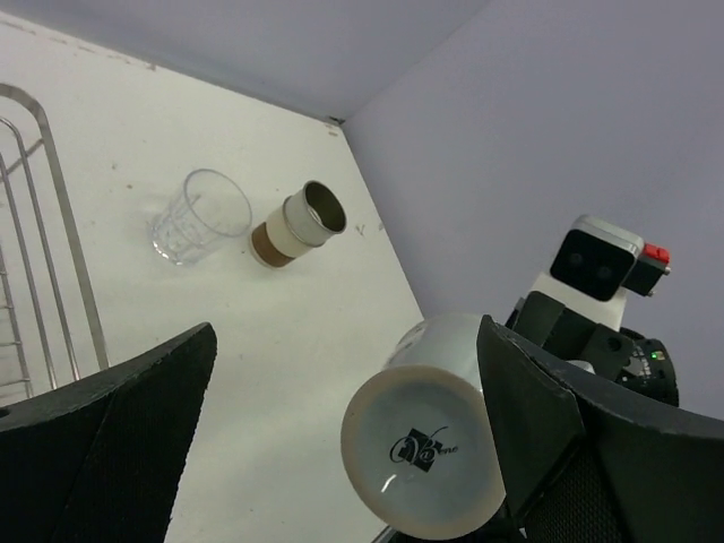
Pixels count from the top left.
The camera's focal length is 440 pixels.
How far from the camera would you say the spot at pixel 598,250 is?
27 cm
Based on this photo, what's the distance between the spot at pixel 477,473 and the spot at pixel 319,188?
47 cm
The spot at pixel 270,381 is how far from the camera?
53 cm
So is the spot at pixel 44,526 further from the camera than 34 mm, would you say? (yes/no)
Yes
